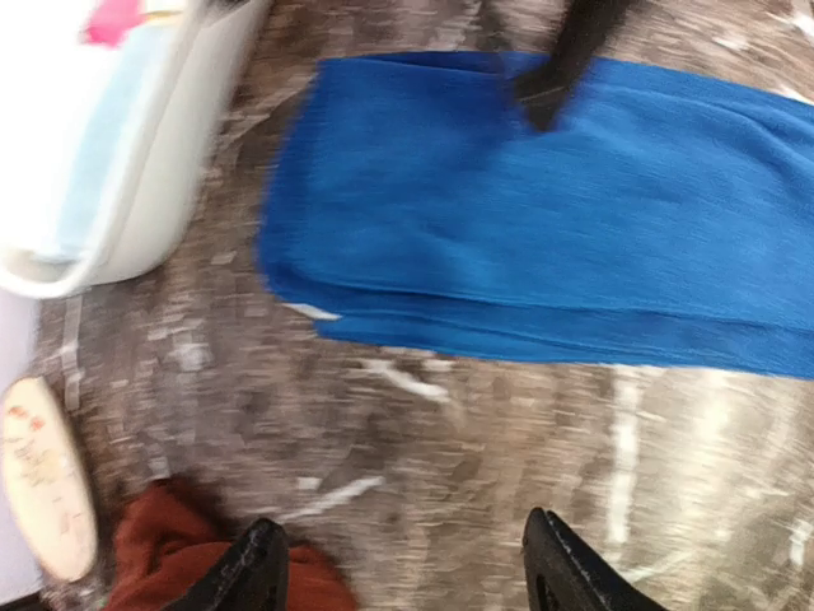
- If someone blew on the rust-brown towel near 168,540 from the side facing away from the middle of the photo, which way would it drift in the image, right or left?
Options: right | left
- right
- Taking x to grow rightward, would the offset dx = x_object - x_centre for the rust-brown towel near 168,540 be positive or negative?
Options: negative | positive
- negative
